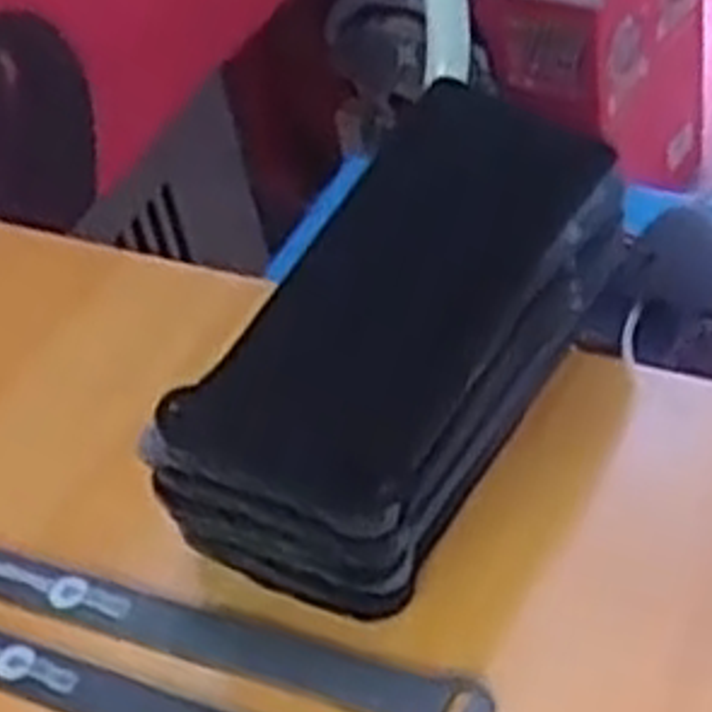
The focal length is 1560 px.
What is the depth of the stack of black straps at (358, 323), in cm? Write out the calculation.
Opposite edges: (533, 116), (241, 574)
Real size ≈ 18.6 cm
Apparent size = √((533 − 241)² + (574 − 116)²) = 543 px
Distance = focal length × real size ÷ apparent size = 1560 × 18.6 ÷ 543 = 53.4 cm
